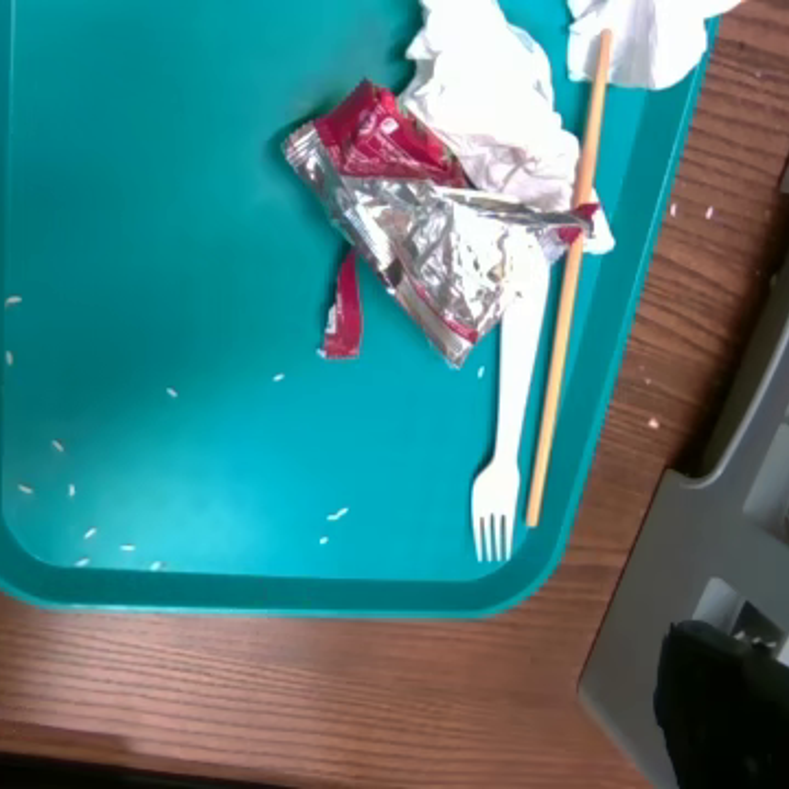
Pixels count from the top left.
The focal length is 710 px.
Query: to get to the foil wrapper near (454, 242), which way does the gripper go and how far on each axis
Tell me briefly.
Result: 0.054 m right, 0.001 m up and 0.217 m forward in the gripper frame.
